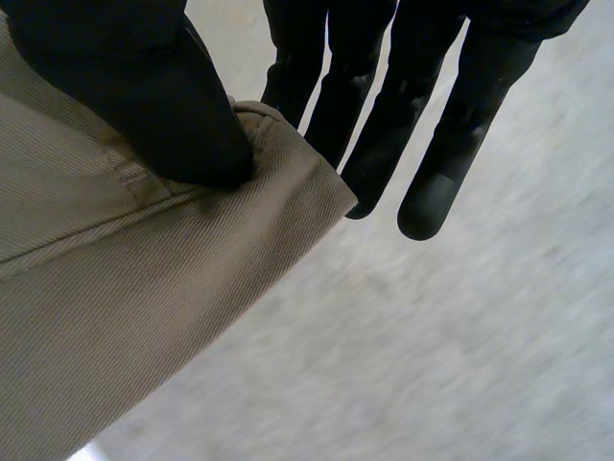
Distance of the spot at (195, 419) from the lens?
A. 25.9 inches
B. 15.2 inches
A
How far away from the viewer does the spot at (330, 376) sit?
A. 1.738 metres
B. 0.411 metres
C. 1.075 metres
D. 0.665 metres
D
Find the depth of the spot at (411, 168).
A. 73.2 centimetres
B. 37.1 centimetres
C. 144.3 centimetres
A
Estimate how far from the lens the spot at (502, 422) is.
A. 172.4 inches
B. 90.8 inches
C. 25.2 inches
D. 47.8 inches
C
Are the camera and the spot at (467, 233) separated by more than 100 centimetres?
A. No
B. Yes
A
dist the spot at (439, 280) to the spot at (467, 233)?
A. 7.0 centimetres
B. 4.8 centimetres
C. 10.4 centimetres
C
